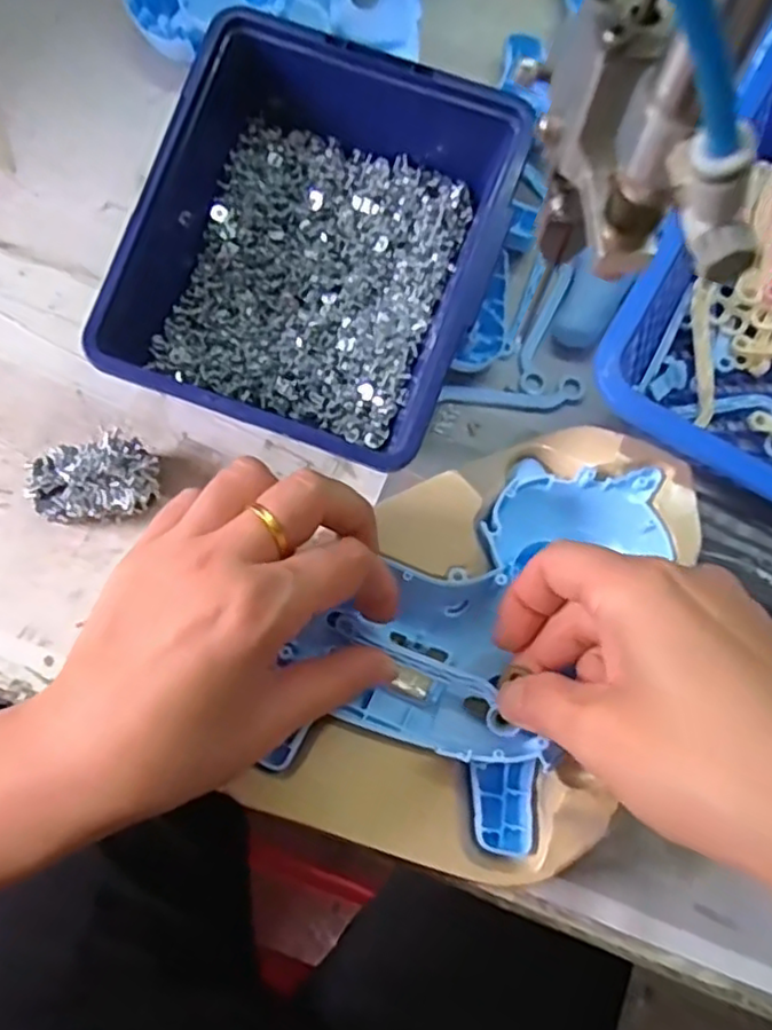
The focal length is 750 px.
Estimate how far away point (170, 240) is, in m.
0.300
